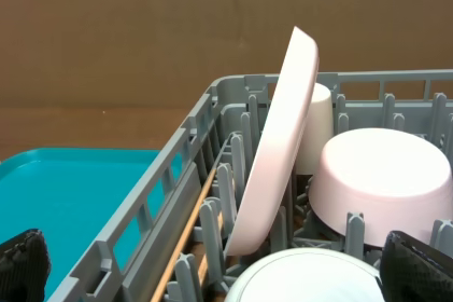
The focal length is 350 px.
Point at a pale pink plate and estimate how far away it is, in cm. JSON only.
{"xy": [279, 142], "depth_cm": 21.1}
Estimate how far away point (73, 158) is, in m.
0.531
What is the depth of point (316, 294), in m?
0.170
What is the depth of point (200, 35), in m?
0.604
